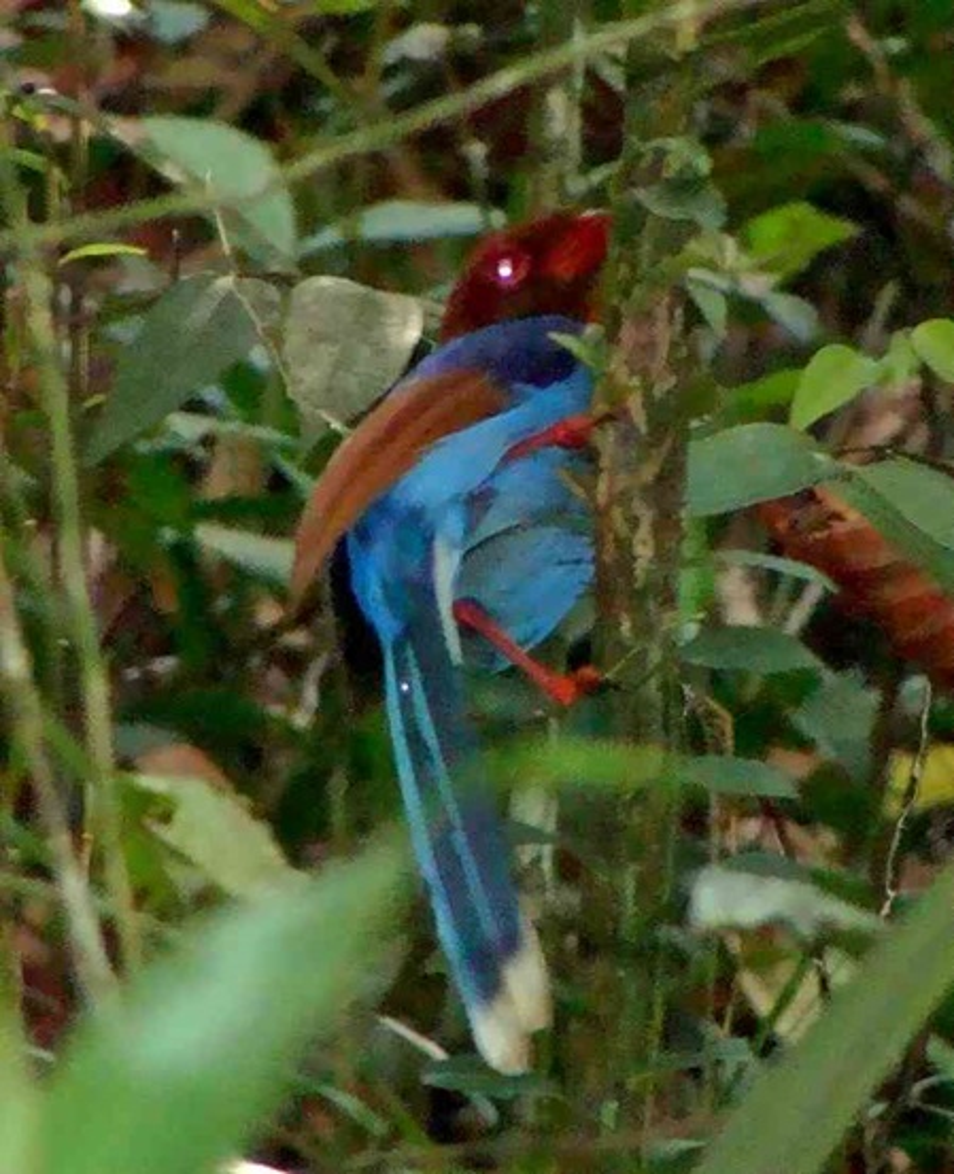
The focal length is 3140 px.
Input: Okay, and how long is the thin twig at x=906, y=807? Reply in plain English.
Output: It comes to about 8.8cm.
